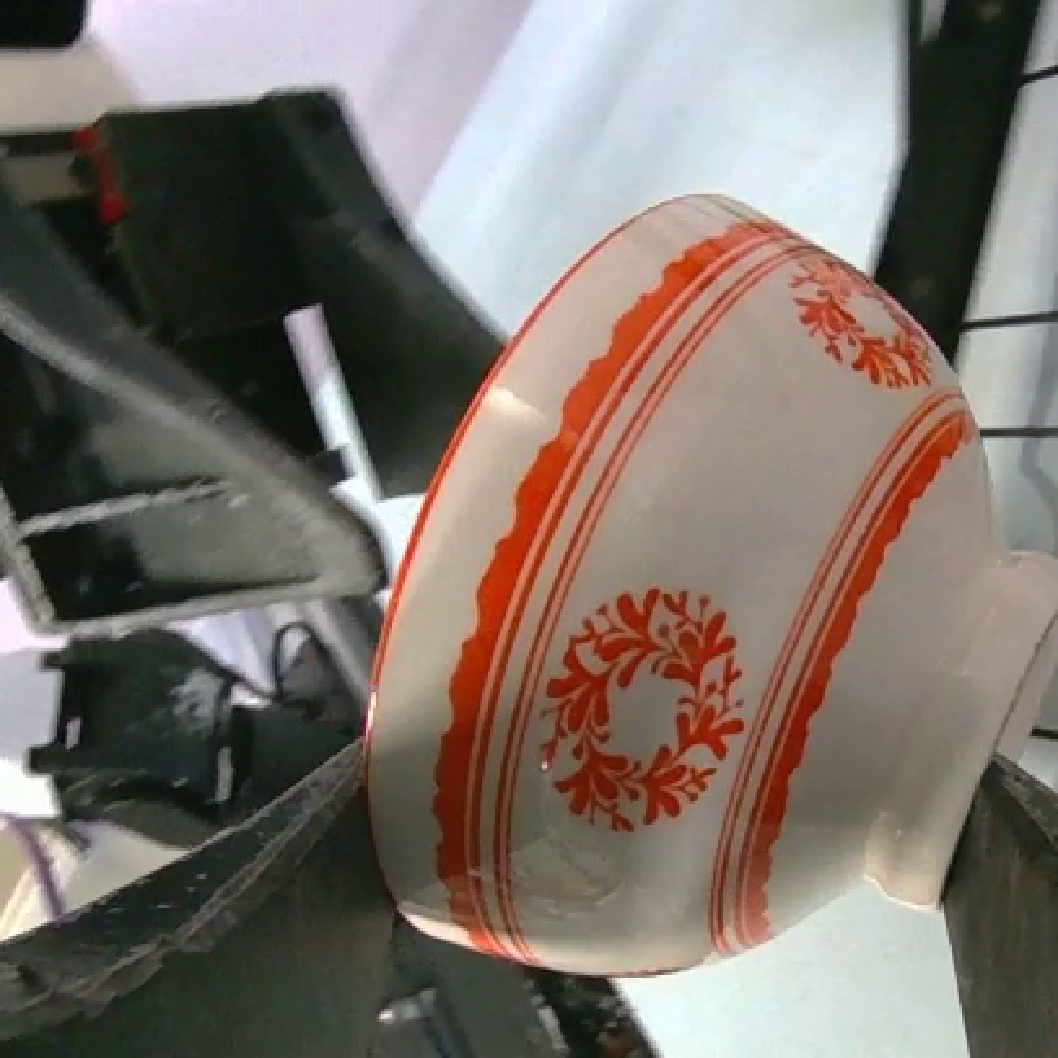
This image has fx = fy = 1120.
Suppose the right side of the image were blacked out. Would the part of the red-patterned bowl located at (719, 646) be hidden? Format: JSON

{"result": "yes"}

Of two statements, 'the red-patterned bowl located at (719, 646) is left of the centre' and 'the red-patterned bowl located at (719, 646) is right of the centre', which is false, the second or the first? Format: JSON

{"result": "the first"}

